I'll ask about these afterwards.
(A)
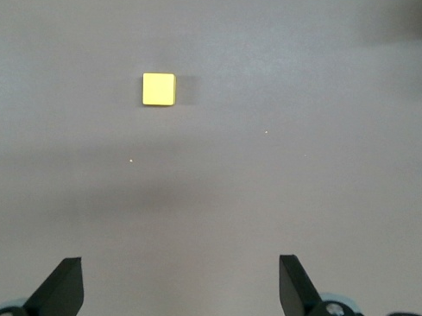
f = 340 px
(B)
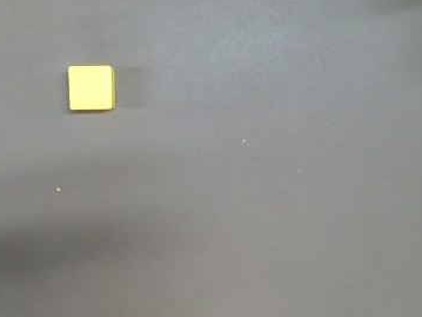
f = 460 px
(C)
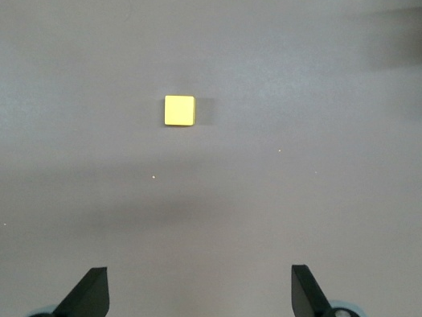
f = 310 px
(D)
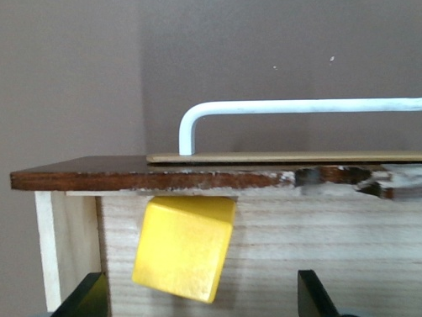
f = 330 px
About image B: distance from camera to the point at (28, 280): 58.0 cm
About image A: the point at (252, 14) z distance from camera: 55.4 cm
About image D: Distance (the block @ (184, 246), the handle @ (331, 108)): 11.1 cm
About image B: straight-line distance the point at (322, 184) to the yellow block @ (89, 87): 31.8 cm
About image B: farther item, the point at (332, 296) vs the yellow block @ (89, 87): the point at (332, 296)
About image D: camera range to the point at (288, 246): 22.2 cm
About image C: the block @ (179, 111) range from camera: 54.7 cm
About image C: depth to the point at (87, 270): 63.2 cm
